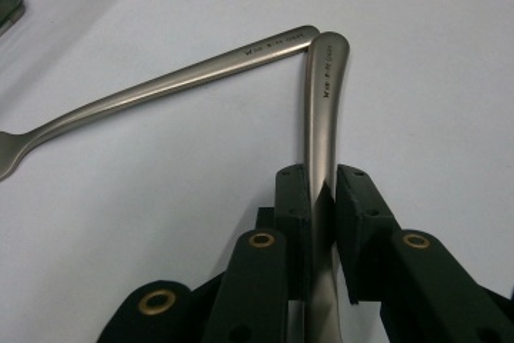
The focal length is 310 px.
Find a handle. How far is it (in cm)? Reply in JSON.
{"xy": [287, 43], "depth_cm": 14.2}
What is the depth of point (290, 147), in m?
0.118
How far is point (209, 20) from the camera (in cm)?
15.1
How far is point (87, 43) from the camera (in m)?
0.142
